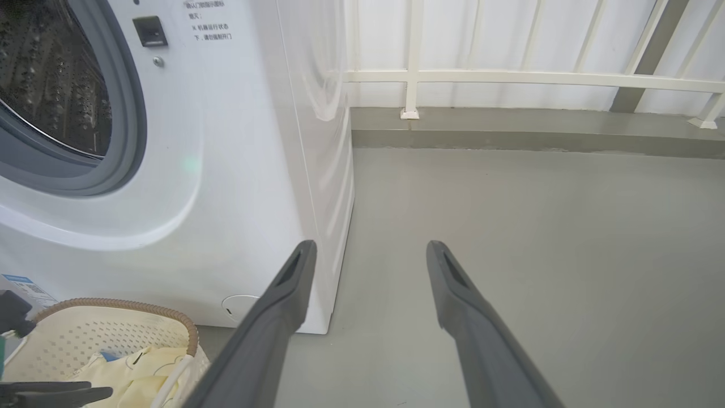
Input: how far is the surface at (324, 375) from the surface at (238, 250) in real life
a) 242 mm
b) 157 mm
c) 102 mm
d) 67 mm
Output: a
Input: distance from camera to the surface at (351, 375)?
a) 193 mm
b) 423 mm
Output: b
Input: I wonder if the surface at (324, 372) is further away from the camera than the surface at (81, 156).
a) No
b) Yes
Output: b
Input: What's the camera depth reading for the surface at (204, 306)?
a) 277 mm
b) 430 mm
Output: b
